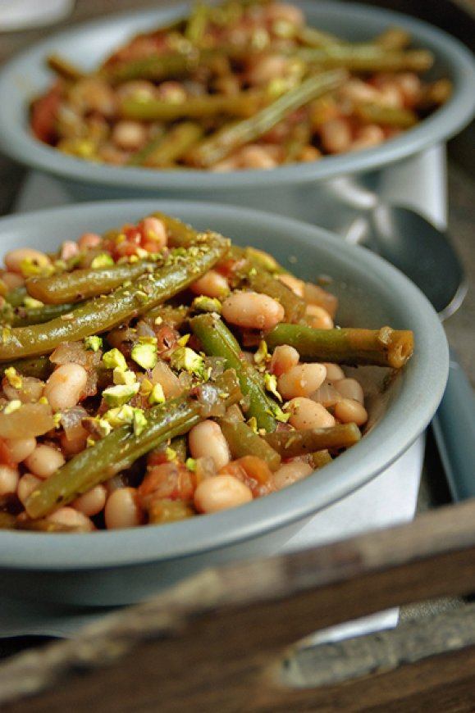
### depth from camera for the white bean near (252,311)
295 millimetres

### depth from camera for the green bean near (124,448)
266 millimetres

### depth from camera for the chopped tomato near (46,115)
449 millimetres

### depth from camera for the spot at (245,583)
201 millimetres

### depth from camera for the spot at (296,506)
244 millimetres

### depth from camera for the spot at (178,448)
276 millimetres

